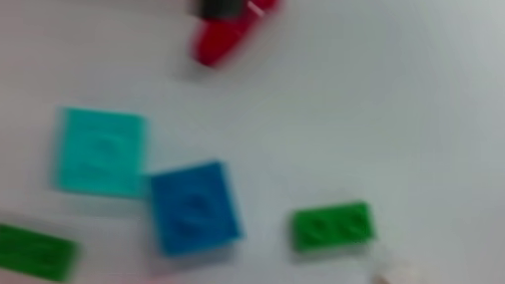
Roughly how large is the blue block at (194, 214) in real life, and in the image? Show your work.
Physical span ≈ 3.2 cm
Endpoints: (183, 169), (203, 250)
Span in pixels = √((203 − 183)² + (250 − 169)²) = 83 px
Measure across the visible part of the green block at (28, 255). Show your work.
Physical span ≈ 1.5 cm
Endpoints: (24, 273), (35, 232)
Span in pixels = √((35 − 24)² + (273 − 232)²) = 42 px
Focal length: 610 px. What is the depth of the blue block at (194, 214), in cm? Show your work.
Distance = focal length × physical span / span in pixels = 610 × 3.2 / 83 = 23.5 cm
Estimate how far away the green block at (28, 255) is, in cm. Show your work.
Distance = focal length × physical span / span in pixels = 610 × 1.5 / 42 = 21.8 cm
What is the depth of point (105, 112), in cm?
24.2
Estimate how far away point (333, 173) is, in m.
0.254
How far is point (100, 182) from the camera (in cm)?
23.5
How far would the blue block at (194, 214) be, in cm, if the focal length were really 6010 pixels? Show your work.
Distance = focal length × physical span / span in pixels = 6010 × 3.2 / 83 = 231.7 cm
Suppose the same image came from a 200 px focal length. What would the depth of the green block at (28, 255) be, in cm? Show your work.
Distance = focal length × physical span / span in pixels = 200 × 1.5 / 42 = 7.1 cm
